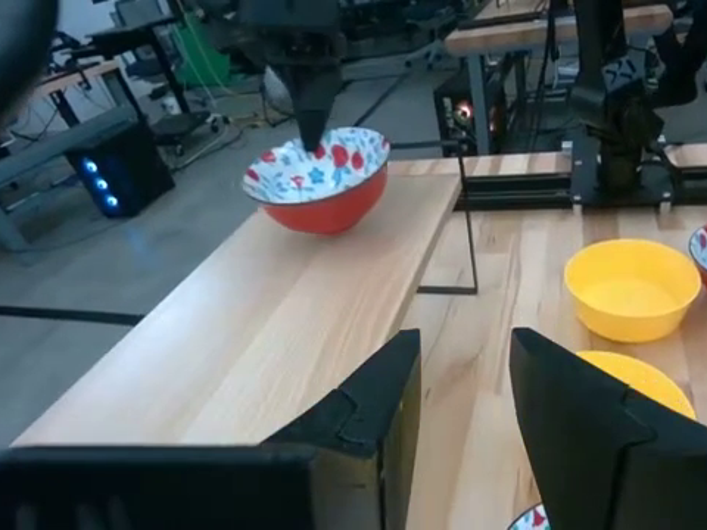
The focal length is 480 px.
Camera-to-yellow bowl at column 631, row 277 range?
a: 0.497 m
b: 1.028 m
a: 0.497 m
Would you mind estimating how wide the yellow bowl at column 631, row 277 is?
a: 0.382 m
b: 0.208 m
c: 0.062 m
d: 0.114 m
d: 0.114 m
